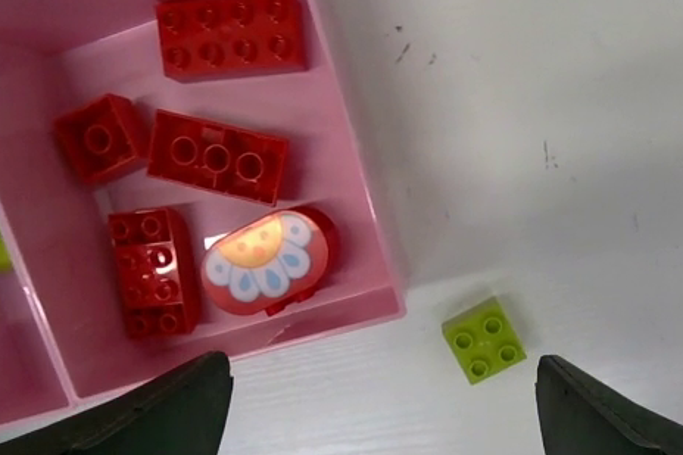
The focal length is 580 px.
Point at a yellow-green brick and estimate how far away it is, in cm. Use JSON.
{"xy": [483, 340], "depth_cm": 28.6}
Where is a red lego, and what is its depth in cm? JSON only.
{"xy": [237, 33], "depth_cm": 26.0}
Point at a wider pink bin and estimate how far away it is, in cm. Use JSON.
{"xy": [47, 36], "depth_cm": 26.2}
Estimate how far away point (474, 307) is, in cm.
30.0
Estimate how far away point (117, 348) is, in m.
0.280
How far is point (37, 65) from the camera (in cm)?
27.3
